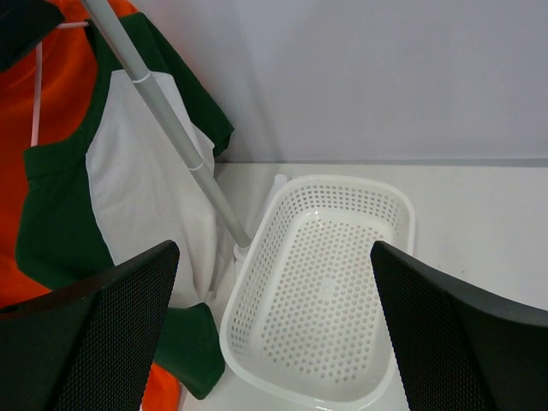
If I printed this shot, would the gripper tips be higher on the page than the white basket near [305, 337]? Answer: Yes.
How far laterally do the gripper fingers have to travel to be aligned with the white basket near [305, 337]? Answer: 4.4 centimetres to the right.
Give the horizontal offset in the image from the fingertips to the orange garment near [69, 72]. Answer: 27.1 centimetres to the left.
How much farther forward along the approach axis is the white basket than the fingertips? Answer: 8.9 centimetres.
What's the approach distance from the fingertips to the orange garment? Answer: 33.0 centimetres.
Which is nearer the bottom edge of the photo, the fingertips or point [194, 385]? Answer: Point [194, 385].
